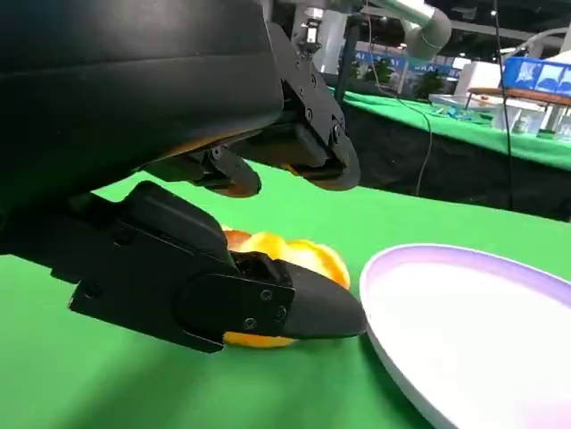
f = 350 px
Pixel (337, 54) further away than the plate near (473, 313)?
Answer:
yes
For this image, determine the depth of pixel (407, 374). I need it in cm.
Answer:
14.9 cm
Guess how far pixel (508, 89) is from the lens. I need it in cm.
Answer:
87.6 cm
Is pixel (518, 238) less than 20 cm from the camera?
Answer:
no
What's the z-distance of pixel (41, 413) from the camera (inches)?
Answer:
5.3 in
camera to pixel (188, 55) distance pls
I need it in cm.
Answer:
6.5 cm
